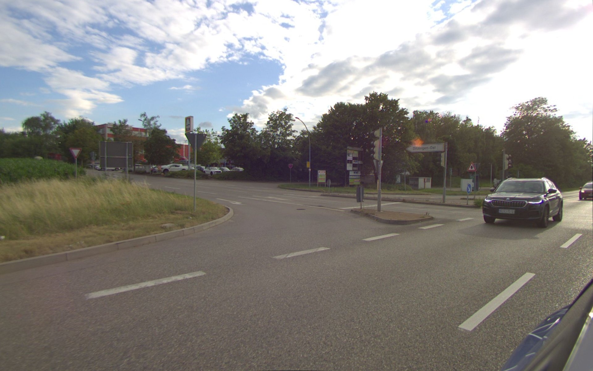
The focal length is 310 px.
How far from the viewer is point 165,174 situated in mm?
49041

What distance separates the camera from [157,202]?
38.3ft

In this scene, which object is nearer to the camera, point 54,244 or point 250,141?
point 54,244

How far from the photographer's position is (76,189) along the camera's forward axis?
16.6 meters

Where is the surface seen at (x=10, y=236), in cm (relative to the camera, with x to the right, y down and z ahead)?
(-646, 120, 702)

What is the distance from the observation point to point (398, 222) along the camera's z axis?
431 inches

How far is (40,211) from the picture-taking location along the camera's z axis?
8.72 m

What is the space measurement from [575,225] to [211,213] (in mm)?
12981

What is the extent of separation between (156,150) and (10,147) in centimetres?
3902

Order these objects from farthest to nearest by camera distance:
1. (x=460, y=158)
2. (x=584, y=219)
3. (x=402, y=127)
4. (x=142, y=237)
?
(x=460, y=158), (x=402, y=127), (x=584, y=219), (x=142, y=237)

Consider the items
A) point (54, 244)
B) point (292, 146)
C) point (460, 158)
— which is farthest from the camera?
point (460, 158)

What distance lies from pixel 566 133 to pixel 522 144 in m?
6.77

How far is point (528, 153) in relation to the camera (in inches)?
2247

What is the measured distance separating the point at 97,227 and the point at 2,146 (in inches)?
3474

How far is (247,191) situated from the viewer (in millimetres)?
28593

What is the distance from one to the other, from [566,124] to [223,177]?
61518 millimetres

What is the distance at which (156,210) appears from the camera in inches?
445

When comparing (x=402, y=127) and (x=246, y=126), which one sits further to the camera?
(x=246, y=126)

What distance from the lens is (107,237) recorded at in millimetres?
6968

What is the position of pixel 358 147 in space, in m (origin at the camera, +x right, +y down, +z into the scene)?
(8.95, -4.54, 41.78)

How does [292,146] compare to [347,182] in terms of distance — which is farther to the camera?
[292,146]

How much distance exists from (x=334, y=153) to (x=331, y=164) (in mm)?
1997

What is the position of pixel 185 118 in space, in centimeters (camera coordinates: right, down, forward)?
(-1791, -1020, 5111)
